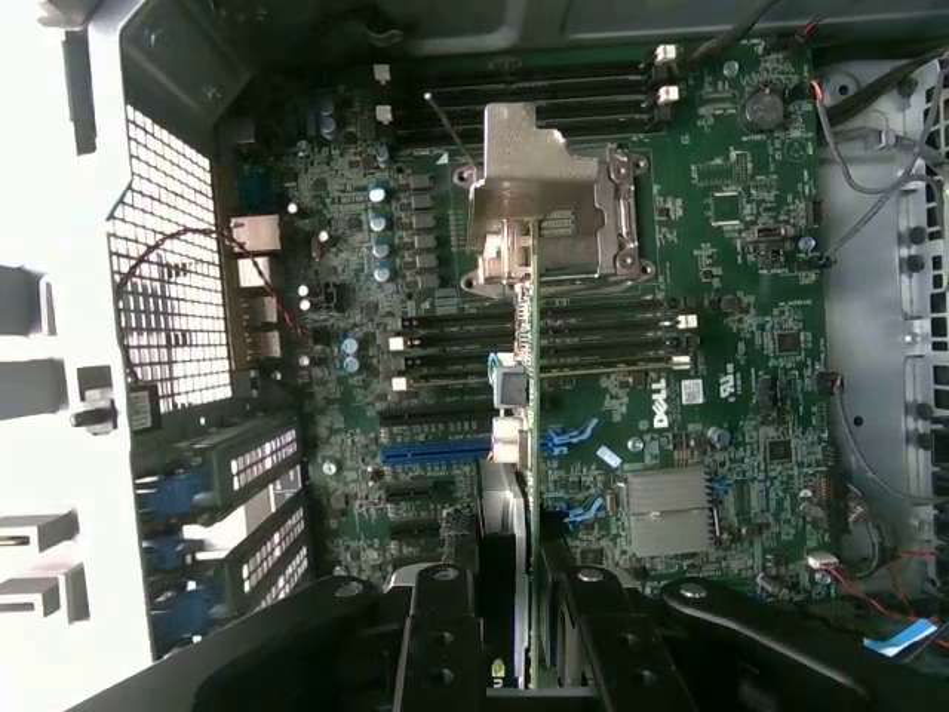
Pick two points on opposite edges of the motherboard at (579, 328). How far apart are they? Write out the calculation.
Physical span ≈ 28.3 cm
Edge pixels: (295, 343), (822, 316)
Span in pixels = √((822 - 295)² + (343 - 316)²) = 528 px
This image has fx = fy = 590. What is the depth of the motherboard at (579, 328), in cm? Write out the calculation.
Depth = focal length · physical span / span in pixels = 590 · 28.3 / 528 = 31.6 cm
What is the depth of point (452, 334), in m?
0.309
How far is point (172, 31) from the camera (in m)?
0.201
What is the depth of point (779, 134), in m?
0.308
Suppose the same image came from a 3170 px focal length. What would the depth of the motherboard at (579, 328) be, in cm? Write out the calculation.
Depth = focal length · physical span / span in pixels = 3170 · 28.3 / 528 = 169.9 cm
